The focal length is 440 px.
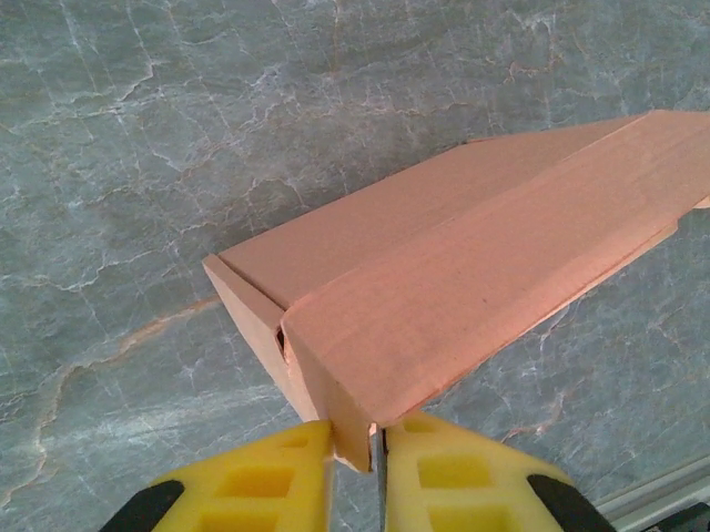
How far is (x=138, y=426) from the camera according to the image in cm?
18.5

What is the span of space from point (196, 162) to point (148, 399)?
0.103 meters

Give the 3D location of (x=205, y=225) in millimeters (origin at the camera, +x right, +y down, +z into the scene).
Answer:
(-61, -18, 186)

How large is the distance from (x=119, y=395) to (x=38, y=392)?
28 mm

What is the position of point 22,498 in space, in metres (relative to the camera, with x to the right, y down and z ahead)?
(-0.128, 0.091, 0.170)

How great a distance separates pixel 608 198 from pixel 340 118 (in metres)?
0.130

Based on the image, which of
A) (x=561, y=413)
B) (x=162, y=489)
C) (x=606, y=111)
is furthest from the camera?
(x=561, y=413)

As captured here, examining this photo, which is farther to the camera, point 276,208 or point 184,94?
point 276,208

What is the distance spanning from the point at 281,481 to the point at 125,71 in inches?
6.50

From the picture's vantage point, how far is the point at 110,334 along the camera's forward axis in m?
0.176

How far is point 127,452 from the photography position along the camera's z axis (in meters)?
0.184

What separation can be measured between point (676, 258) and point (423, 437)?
0.360 m

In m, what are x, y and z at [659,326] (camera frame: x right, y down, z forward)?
(0.243, 0.047, 0.338)

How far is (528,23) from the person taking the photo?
0.801 ft

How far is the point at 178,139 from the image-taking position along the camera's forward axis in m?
0.177

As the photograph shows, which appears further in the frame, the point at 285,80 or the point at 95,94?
the point at 285,80

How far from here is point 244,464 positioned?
66mm

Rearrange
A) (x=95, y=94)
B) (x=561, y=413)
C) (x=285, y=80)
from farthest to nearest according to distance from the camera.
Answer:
(x=561, y=413), (x=285, y=80), (x=95, y=94)

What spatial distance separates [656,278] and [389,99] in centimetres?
25.8

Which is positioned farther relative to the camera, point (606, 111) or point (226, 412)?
point (606, 111)

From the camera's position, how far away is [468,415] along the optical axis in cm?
26.4

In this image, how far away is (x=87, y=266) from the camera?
169mm

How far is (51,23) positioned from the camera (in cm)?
15.4
